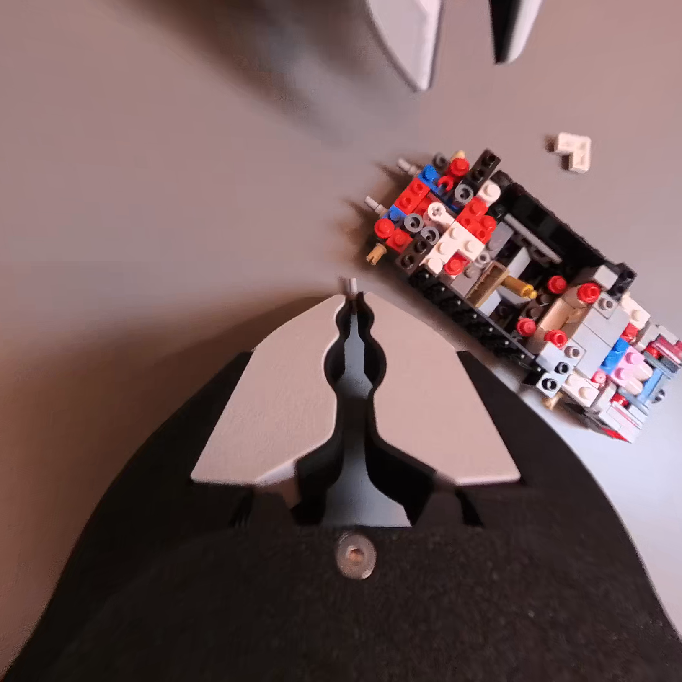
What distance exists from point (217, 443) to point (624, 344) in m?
0.155

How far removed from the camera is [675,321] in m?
0.157

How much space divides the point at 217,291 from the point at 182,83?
0.096m

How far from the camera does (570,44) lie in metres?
0.158

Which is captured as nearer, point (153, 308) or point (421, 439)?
point (421, 439)

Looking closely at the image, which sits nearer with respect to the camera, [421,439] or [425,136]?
[421,439]

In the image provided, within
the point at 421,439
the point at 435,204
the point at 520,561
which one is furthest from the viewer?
the point at 435,204

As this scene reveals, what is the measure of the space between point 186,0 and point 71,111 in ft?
0.239

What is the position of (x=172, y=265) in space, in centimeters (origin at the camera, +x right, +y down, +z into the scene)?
(-7.1, -3.3, 14.5)

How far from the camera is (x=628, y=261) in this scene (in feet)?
0.513

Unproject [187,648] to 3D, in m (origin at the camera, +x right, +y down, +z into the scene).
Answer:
(-0.018, 0.037, 0.045)

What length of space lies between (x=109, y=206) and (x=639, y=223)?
247 millimetres

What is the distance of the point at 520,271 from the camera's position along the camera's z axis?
15.0cm

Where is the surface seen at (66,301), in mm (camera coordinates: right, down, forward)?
(-111, -17, 142)

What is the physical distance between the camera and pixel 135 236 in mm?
144

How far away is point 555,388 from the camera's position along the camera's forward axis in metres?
0.127

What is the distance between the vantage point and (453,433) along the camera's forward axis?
0.239 feet

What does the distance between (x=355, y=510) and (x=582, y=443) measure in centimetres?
10.7

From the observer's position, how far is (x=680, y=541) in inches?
6.02

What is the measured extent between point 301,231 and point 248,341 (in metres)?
0.054

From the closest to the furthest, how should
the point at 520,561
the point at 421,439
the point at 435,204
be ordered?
1. the point at 520,561
2. the point at 421,439
3. the point at 435,204

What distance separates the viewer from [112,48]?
0.146 m

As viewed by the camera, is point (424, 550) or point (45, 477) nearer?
point (424, 550)
